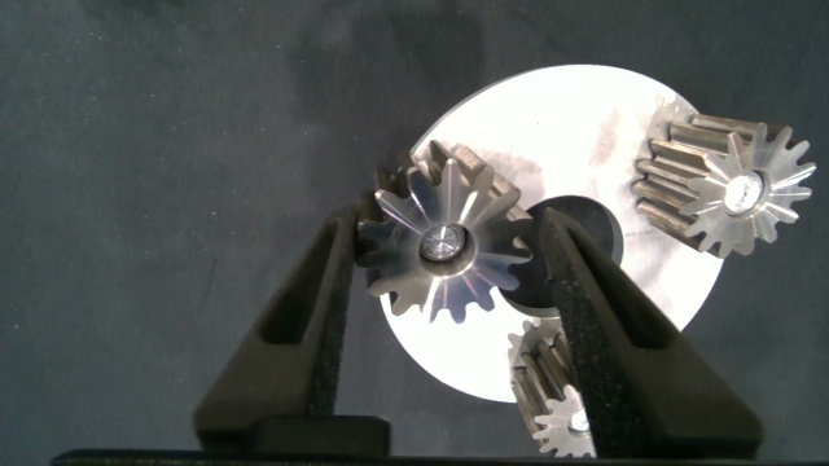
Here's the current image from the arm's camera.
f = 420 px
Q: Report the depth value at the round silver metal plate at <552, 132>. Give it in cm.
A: 14.1 cm
